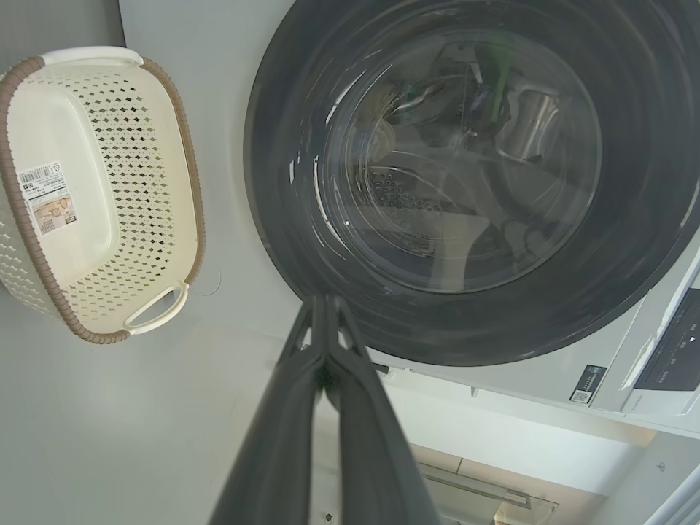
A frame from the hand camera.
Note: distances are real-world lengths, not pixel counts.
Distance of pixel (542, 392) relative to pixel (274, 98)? ~52.2 cm
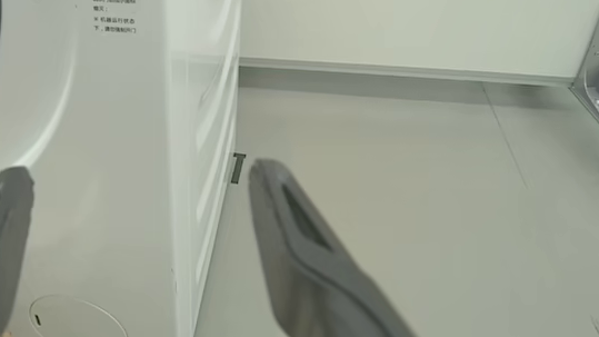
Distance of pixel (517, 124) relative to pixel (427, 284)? ~45.8 cm
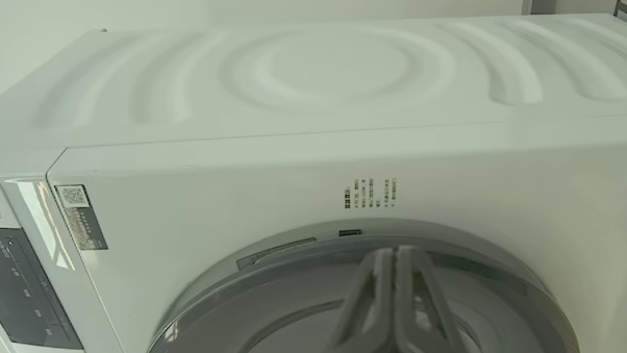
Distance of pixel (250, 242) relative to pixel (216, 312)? ~6.7 cm
